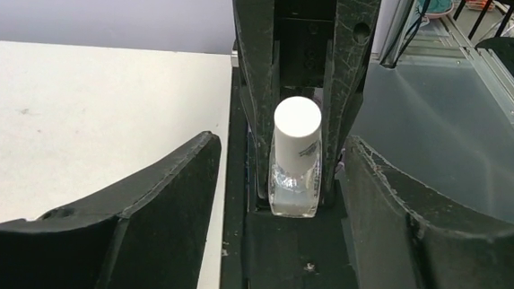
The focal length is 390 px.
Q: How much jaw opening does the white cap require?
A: 1.5 cm
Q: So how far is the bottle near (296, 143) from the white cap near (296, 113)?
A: 1.0 cm
